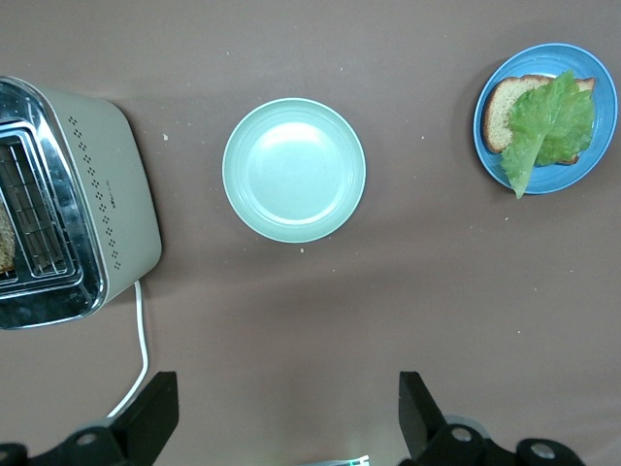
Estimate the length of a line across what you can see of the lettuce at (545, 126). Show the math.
Real size ≈ 14.3 cm
Opposite edges: (501, 160), (590, 94)
Apparent size = √((590 - 501)² + (160 - 94)²) = 111 px
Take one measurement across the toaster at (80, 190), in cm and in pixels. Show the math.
Real size ≈ 24.7 cm
Opposite edges: (80, 95), (80, 316)
Apparent size = 316 - 95 = 221 px
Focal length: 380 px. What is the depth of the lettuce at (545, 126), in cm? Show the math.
Depth = focal length · real size / apparent size = 380 · 14.3 / 111 = 49.0 cm
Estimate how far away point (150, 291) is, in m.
0.580
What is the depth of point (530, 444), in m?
0.099
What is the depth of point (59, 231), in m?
0.373
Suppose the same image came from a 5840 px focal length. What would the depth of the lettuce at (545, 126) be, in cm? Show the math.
Depth = focal length · real size / apparent size = 5840 · 14.3 / 111 = 752.4 cm
